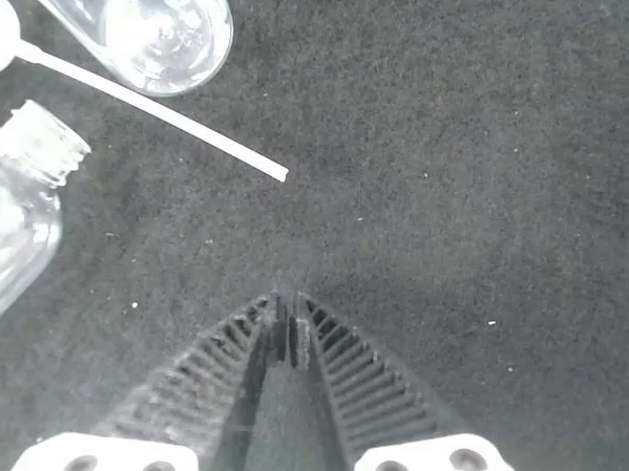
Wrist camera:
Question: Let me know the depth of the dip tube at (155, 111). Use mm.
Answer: Roughly 142mm.

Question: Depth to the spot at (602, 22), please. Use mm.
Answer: Roughly 144mm.

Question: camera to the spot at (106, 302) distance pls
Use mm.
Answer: Roughly 140mm.

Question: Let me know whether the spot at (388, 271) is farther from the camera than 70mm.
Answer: Yep.

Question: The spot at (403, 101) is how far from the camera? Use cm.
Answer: Roughly 14.3cm.

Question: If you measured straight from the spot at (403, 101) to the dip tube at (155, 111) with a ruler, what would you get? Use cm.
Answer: Roughly 7.4cm.

